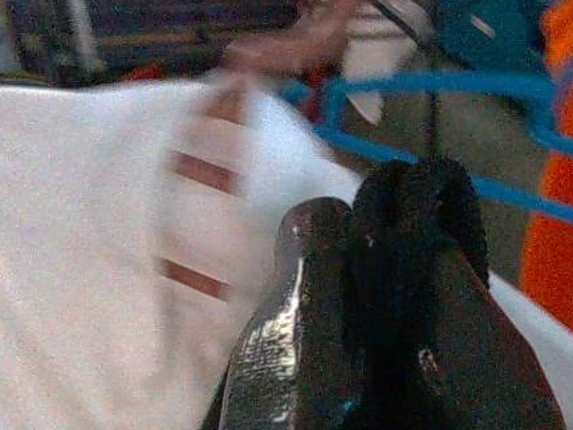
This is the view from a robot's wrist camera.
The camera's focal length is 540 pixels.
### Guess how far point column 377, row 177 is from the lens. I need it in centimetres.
8.1 cm

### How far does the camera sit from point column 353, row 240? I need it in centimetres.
7.0 cm

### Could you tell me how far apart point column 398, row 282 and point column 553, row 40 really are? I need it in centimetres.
56.1 cm

